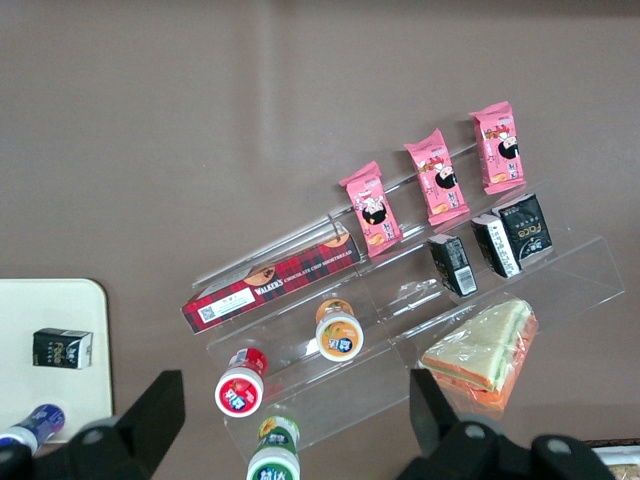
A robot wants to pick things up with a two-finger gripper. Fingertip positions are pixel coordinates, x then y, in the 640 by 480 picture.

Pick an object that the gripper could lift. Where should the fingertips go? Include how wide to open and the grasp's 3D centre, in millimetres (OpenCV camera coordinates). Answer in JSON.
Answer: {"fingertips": [[438, 297], [465, 234]], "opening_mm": 88, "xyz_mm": [163, 33, 493]}

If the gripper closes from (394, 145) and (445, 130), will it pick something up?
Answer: No

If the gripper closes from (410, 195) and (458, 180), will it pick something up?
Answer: Yes

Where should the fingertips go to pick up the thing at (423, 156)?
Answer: [[409, 199], [455, 165]]

